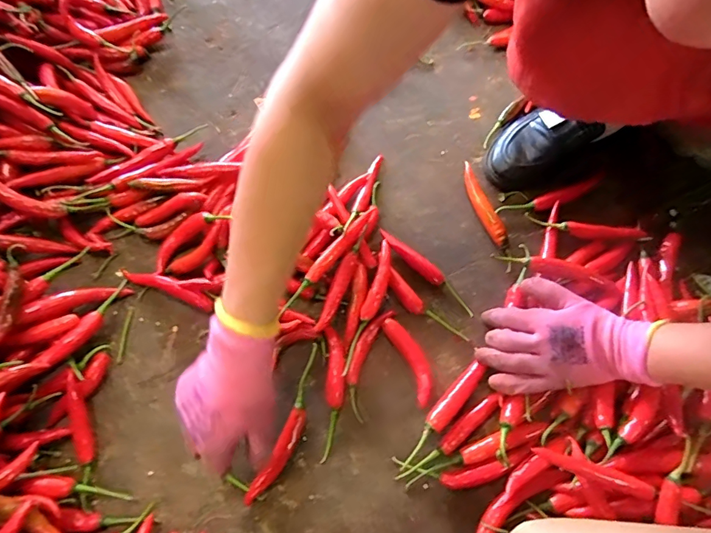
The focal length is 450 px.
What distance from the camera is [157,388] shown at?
522 mm

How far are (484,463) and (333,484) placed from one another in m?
0.165

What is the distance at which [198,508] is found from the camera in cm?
47.9

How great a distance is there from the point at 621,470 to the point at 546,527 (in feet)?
0.421

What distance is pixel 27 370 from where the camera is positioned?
0.473 metres

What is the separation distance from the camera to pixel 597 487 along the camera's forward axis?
46.8 centimetres

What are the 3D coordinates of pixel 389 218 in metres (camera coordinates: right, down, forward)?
(0.046, -0.064, 0.598)

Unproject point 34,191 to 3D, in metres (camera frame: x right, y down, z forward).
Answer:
(-0.413, -0.096, 0.581)

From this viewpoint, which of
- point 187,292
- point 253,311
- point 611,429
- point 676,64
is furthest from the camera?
point 187,292

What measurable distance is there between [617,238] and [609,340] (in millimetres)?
179

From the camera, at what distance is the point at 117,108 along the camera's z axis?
640 mm

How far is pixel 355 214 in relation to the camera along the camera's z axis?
1.855 feet

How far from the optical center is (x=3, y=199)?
1.773 ft

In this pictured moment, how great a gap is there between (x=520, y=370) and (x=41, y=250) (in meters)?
0.580

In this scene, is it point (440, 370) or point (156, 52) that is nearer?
point (440, 370)

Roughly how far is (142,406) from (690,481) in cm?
58.9

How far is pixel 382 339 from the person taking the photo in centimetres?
53.9

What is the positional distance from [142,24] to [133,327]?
1.525 ft

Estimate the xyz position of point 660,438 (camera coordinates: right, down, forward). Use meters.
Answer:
(0.329, 0.186, 0.487)

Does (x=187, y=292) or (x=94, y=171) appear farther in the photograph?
(x=94, y=171)

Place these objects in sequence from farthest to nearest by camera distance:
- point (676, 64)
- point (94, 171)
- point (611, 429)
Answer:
point (94, 171), point (611, 429), point (676, 64)

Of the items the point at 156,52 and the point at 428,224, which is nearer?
the point at 428,224

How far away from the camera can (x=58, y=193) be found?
1.879 ft
